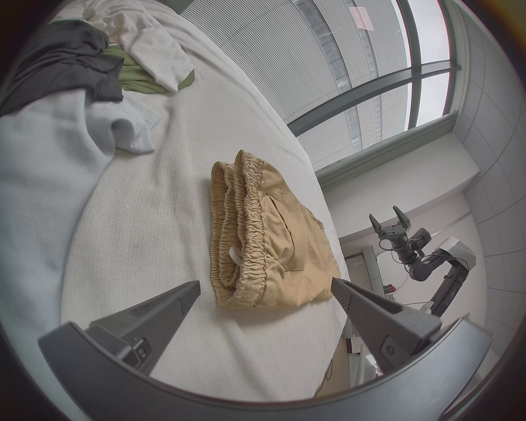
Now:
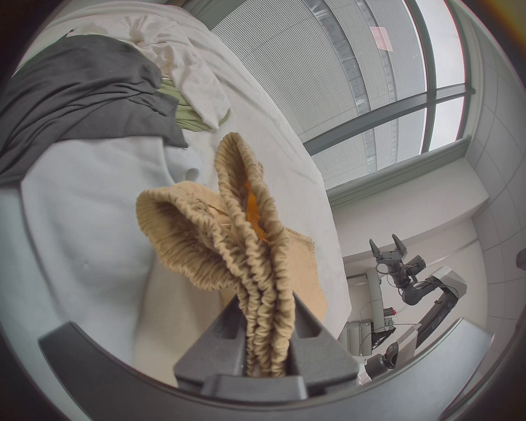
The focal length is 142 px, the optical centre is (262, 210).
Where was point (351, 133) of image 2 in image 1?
[334, 111]
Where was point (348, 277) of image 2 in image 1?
[346, 257]
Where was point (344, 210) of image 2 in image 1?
[333, 191]
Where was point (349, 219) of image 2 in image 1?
[339, 200]
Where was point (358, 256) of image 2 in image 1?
[352, 236]
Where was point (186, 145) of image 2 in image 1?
[120, 97]
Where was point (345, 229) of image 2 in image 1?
[336, 210]
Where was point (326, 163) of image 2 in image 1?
[311, 145]
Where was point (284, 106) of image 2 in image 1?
[262, 87]
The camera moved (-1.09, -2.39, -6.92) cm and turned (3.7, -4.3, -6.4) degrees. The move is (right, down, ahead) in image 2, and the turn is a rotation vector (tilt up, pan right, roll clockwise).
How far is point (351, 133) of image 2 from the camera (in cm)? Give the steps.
Match in image 1: (334, 111)
Lens distortion: too large to triangulate
Estimated depth ≈ 112.6 cm
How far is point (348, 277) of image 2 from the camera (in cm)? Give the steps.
Match in image 1: (346, 257)
Lens distortion: too large to triangulate
Estimated depth ≈ 207.7 cm
